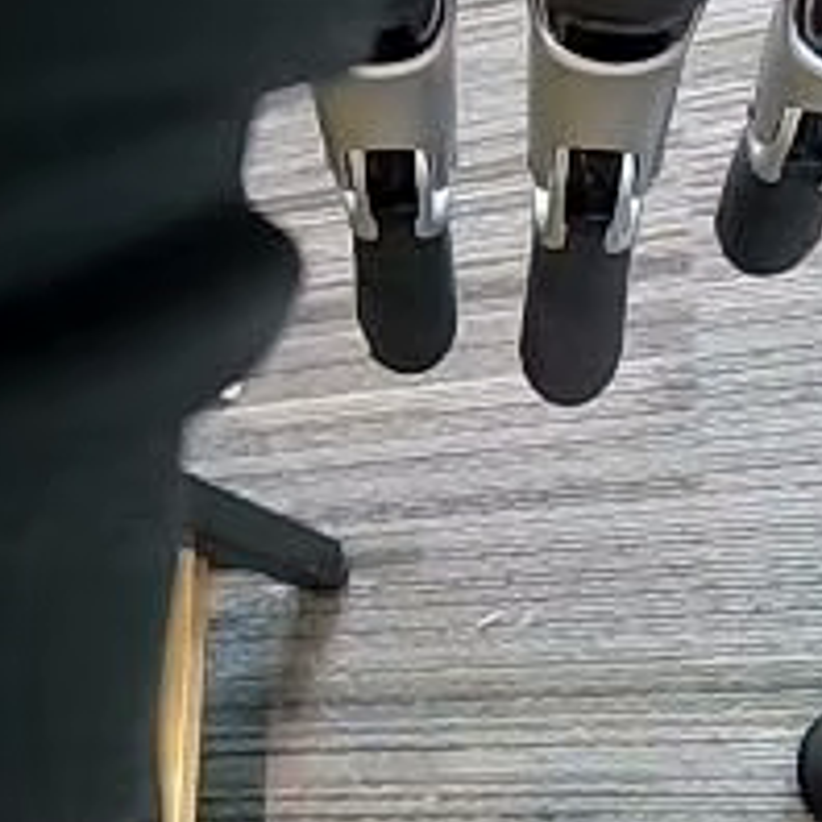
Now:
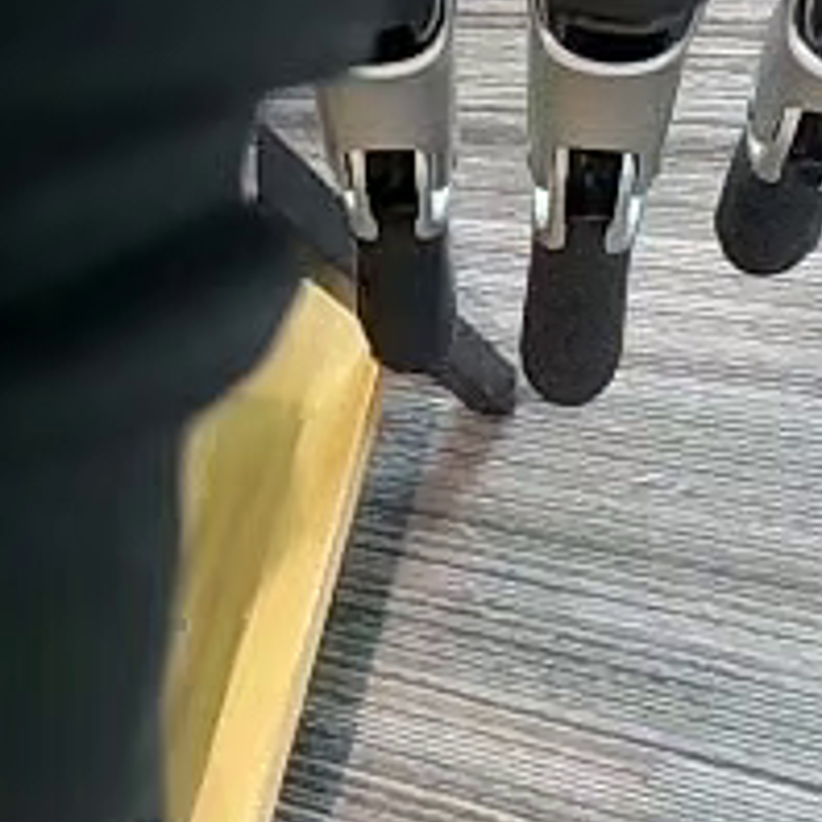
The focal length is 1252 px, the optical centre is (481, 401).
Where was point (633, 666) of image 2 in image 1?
[520, 809]
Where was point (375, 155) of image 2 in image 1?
on the gripper
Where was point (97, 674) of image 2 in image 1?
on the gripper
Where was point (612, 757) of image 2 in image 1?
out of view
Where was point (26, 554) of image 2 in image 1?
on the gripper
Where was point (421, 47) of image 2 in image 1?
on the gripper
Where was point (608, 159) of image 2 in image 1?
on the gripper
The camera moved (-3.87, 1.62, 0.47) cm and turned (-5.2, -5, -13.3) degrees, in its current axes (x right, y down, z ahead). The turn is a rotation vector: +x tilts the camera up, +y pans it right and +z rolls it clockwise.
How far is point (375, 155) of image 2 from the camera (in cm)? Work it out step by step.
Match in image 1: it moves with the camera, so can't triangulate
Estimated depth ≈ 13.9 cm
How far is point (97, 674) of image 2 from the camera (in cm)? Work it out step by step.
Match in image 1: it moves with the camera, so can't triangulate
Estimated depth ≈ 5.9 cm
